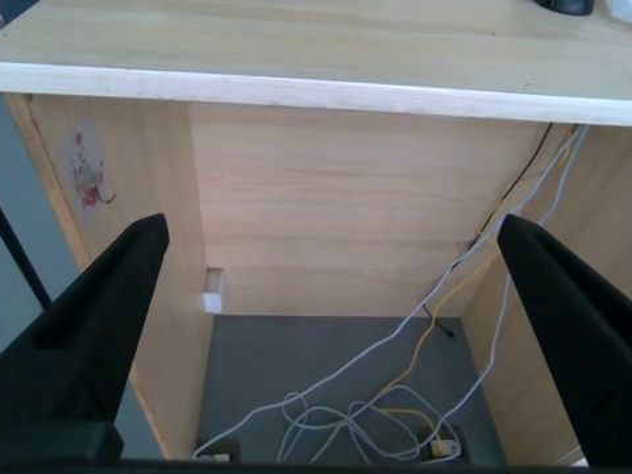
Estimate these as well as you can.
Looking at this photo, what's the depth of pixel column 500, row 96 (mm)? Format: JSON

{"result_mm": 267}

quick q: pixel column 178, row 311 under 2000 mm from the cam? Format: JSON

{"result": true}

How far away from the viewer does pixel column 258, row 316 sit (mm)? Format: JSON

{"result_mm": 1288}

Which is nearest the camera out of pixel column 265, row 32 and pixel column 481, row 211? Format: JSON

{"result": "pixel column 265, row 32"}

